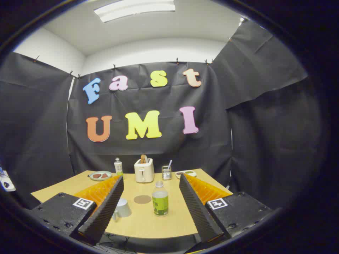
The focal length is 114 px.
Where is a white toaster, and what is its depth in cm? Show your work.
Position in the image: (144, 170)
Endpoints: (134, 171), (154, 169)
Size in the image = √((154 − 134)² + (171 − 169)²) = 20 px
True size ≈ 13.3 cm
Depth = focal length × true size / size in the image = 114 × 13.3 / 20 = 75.8 cm
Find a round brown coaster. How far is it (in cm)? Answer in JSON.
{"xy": [142, 199], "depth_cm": 49.3}
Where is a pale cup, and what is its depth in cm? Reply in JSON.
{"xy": [123, 208], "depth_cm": 32.9}
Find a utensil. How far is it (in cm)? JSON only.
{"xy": [170, 163], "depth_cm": 86.1}
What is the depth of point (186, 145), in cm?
104.1
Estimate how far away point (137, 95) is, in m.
1.112
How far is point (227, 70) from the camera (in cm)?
83.2
